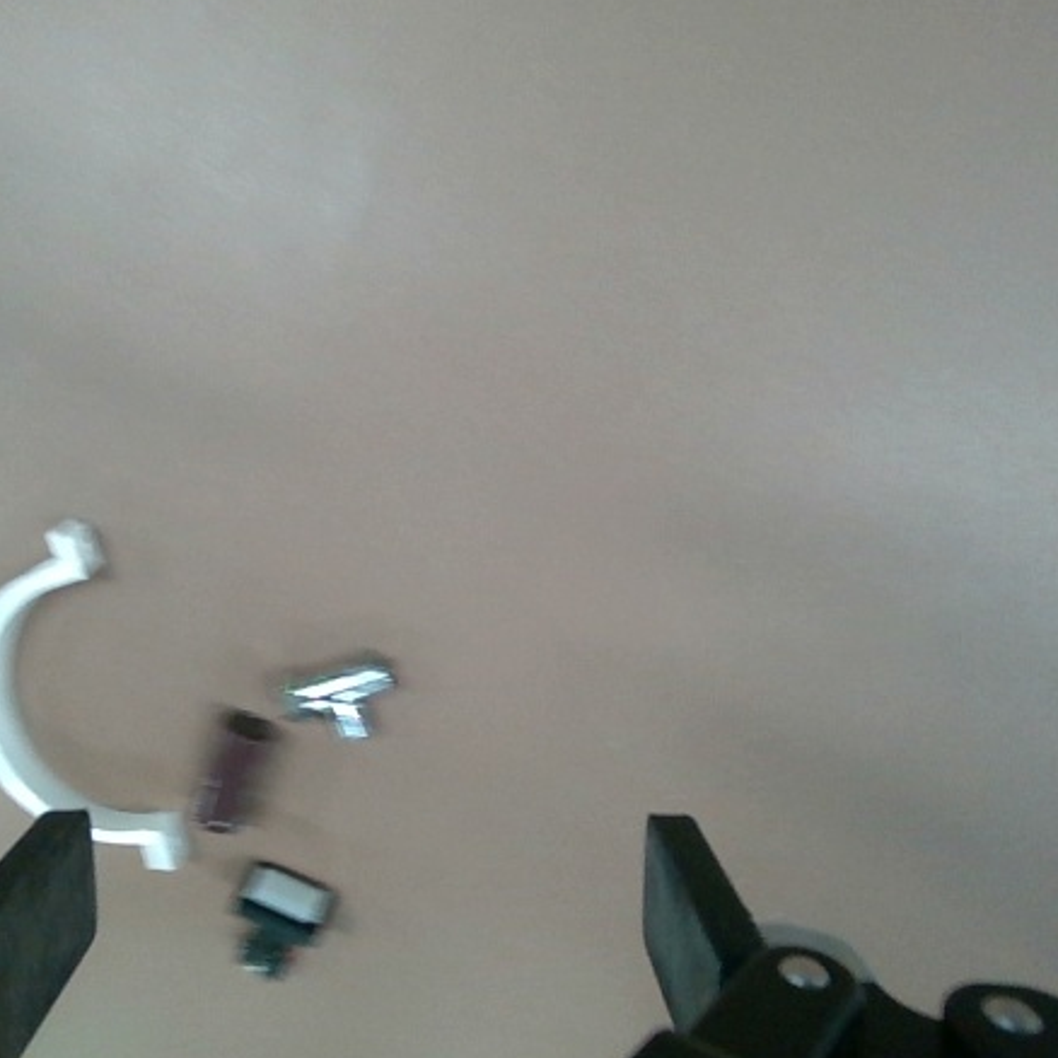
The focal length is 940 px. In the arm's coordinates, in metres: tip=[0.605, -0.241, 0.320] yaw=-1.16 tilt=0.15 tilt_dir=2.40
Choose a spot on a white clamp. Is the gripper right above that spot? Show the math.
White clamp: pixel (1, 701)
Where the gripper would land: (492, 541)
Error right in the picture ≈ -0.282 m
Error up in the picture ≈ -0.096 m
Picture right, in the arm's axes = (cos(yaw), sin(yaw)) = (cos(-1.16), sin(-1.16)) = (0.399, -0.917)
Picture up, in the arm's axes = (-sin(yaw), cos(yaw)) = (0.917, 0.399)
Move = error right × picture right + error up × picture up = -0.282 × (0.399, -0.917) + (-0.096) × (0.917, 0.399) = (-0.201, 0.220) m
Target = tip + move = (0.605, -0.241) + (-0.201, 0.220) = (0.404, -0.021) m
Distance to move = √((-0.201)² + 0.220²) = 0.298 m
Lined up (within 0.02 m)? 0.298 ≥ 0.02, so no
